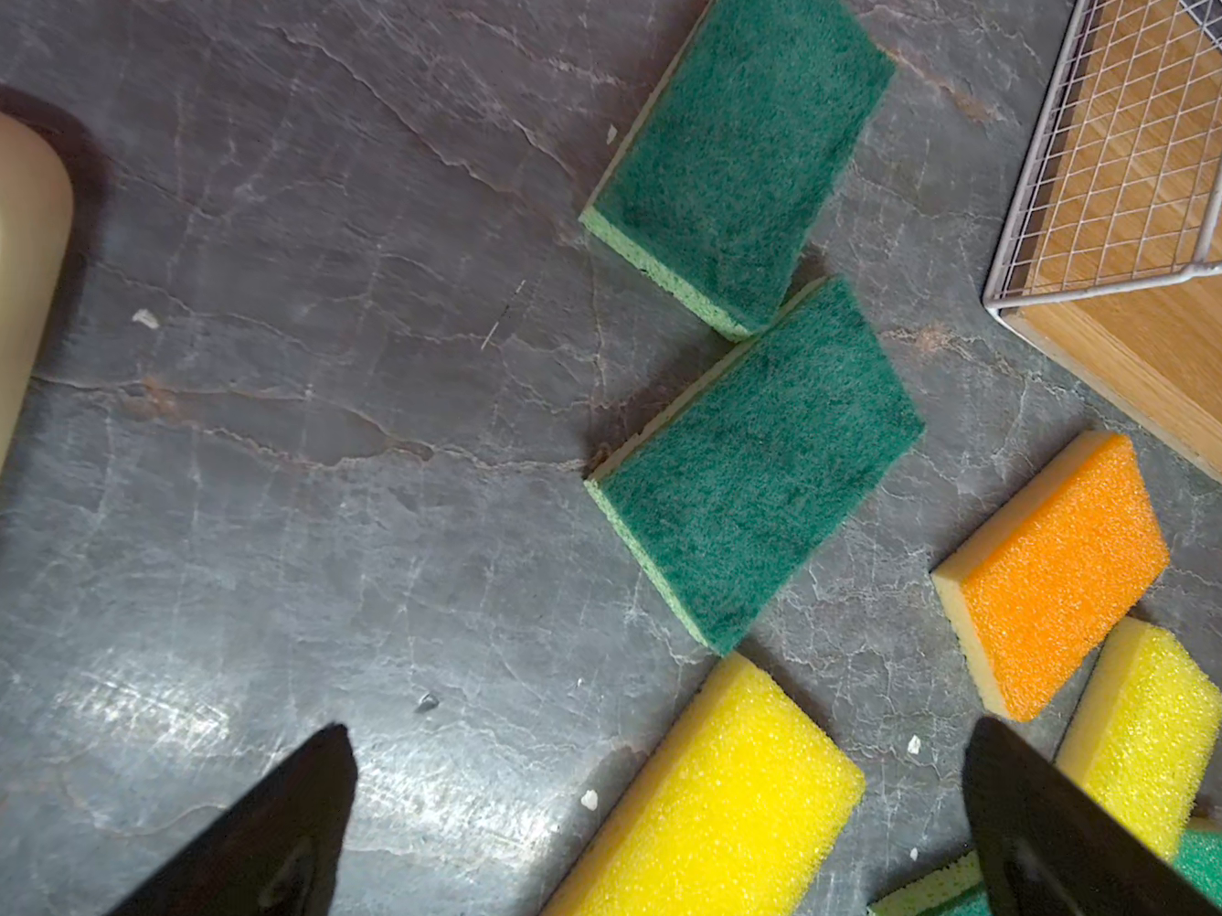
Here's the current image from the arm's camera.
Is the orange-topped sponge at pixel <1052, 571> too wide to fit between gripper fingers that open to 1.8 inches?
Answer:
yes
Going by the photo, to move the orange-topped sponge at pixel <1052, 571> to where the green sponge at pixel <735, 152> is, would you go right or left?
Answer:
left
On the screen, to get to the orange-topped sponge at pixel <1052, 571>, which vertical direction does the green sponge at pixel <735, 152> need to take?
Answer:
down
